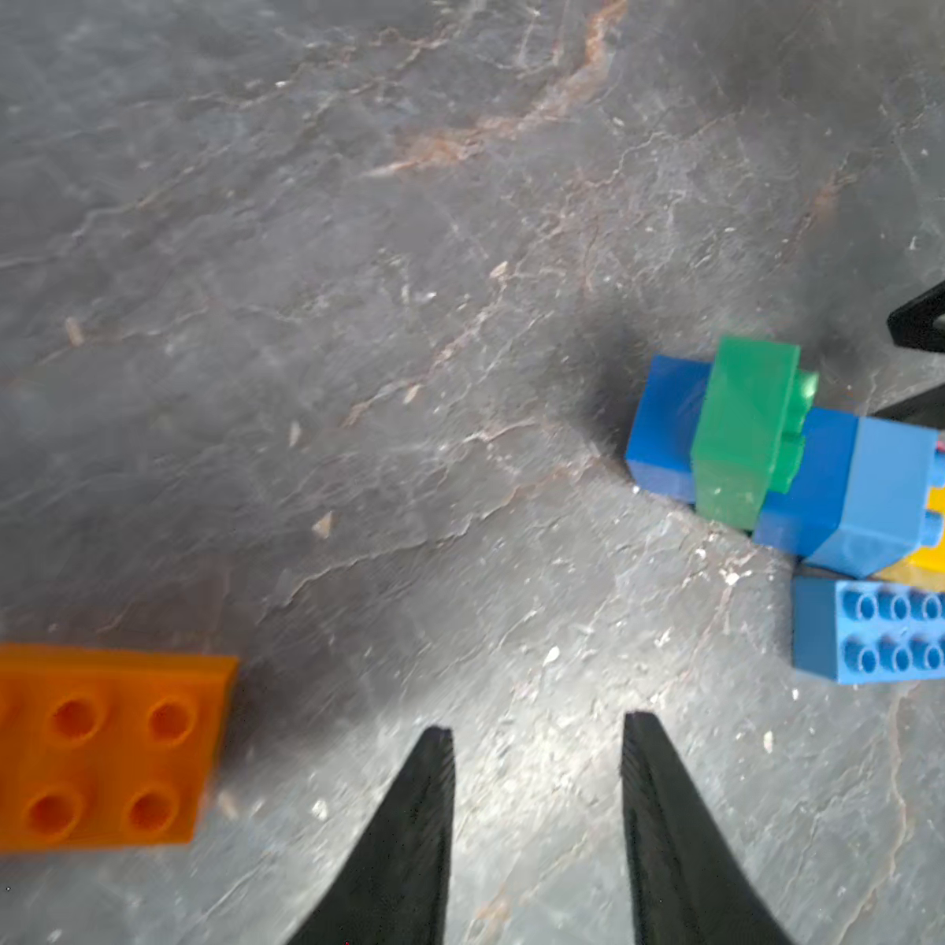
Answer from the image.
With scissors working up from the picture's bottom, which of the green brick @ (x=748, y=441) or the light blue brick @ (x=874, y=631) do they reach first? the light blue brick
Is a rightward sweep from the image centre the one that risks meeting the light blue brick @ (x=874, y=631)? yes
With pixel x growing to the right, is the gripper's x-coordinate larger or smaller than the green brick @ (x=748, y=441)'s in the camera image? smaller
